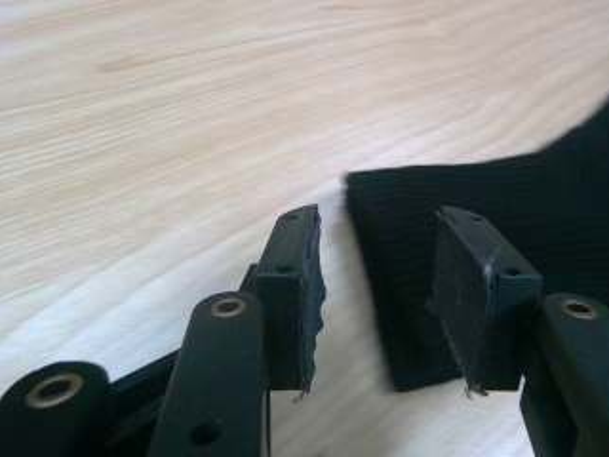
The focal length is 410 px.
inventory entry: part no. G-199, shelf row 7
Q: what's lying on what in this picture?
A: black ribbed fabric on a light wood-grain surface
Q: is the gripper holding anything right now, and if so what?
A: nothing, the jaws are open and empty
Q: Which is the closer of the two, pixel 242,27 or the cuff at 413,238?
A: the cuff at 413,238
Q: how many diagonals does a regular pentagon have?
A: a regular pentagon has five diagonals.
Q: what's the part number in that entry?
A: G-199
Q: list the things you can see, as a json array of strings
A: ["black ribbed fabric", "light wood-grain surface", "black gripper jaws"]
